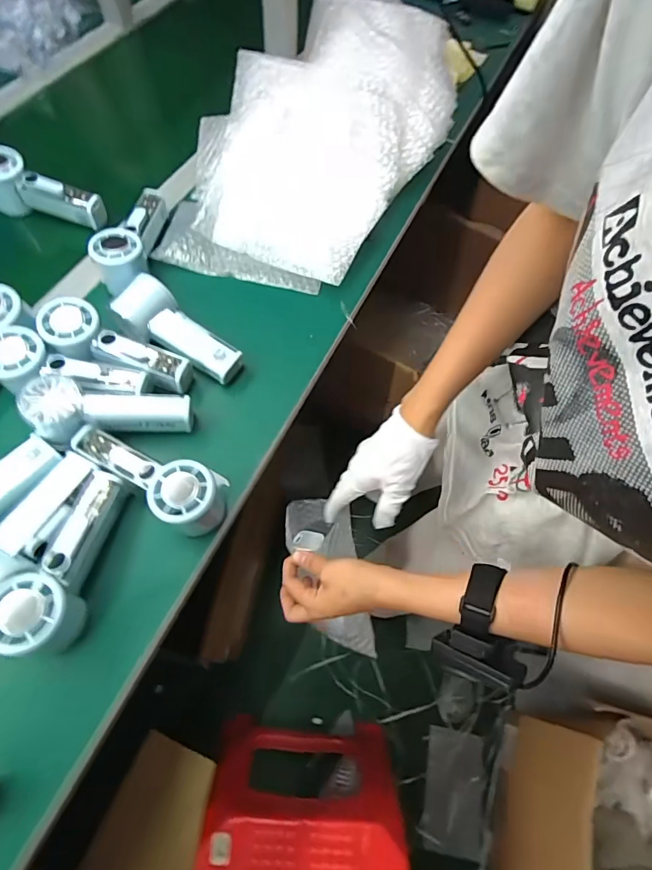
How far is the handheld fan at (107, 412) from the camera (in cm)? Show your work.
Edges: (16, 402), (192, 430)
Real size ≈ 17.9 cm
Apparent size = √((192 − 16)² + (430 − 402)²) = 178 px
Focal length ≈ 430 px
Depth = focal length × real size / apparent size = 430 × 17.9 / 178 = 43.2 cm
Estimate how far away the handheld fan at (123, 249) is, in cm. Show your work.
Edges: (99, 273), (168, 211)
Real size ≈ 11.4 cm
Apparent size = √((168 − 99)² + (273 − 211)²) = 93 px
Depth = focal length × real size / apparent size = 430 × 11.4 / 93 = 52.7 cm
